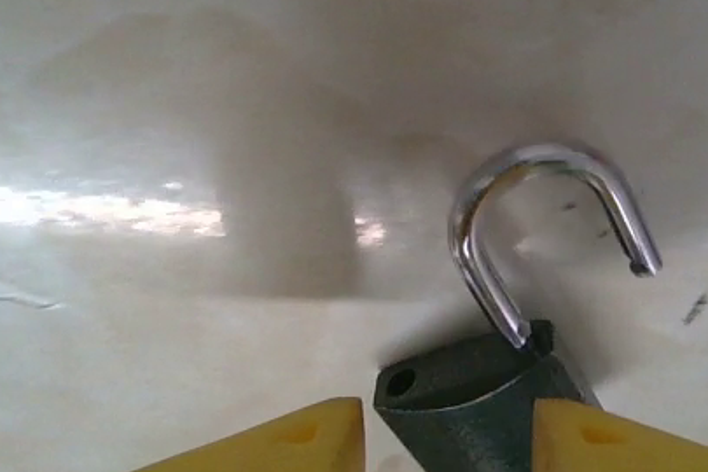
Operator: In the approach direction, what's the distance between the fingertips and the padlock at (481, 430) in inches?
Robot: 0.3
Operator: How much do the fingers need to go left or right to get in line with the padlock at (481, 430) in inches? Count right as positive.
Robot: +0.2
